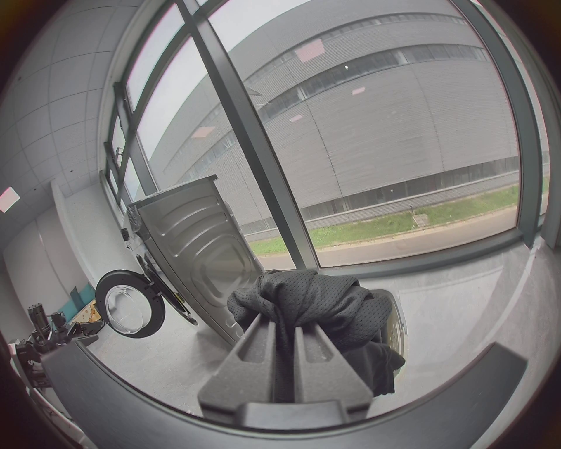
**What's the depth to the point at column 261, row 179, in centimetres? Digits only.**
70.8

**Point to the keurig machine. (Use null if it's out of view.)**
null

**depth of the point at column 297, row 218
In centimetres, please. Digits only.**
83.8

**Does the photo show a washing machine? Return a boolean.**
True

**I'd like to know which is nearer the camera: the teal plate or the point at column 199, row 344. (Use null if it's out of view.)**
null

